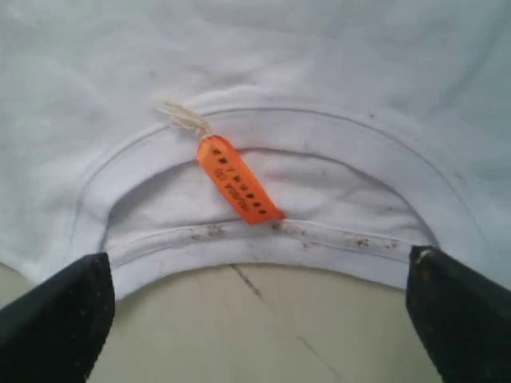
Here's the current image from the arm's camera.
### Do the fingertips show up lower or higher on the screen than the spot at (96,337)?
Higher.

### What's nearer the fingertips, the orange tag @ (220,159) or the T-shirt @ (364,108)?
The orange tag.

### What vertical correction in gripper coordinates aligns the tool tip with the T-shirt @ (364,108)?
4.2 cm up.

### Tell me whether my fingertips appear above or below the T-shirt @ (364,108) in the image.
Below.

